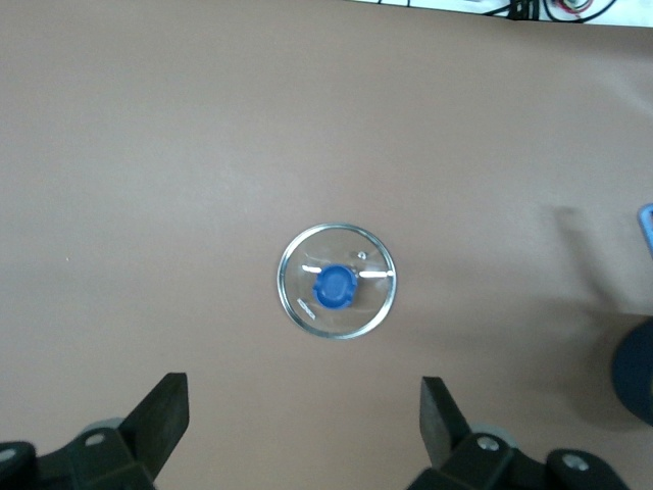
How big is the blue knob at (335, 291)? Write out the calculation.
Real span ≈ 5.9 cm
Endpoints: (335, 264), (335, 308)
Span in the image = 308 - 264 = 44 px
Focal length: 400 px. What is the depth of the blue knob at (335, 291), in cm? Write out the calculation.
Depth = focal length · real span / span in the image = 400 · 5.9 / 44 = 53.6 cm
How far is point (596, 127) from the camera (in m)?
0.560
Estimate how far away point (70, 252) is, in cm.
59.7
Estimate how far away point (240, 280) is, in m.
0.589
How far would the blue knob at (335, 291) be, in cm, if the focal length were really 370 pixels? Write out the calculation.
Depth = focal length · real span / span in the image = 370 · 5.9 / 44 = 49.6 cm
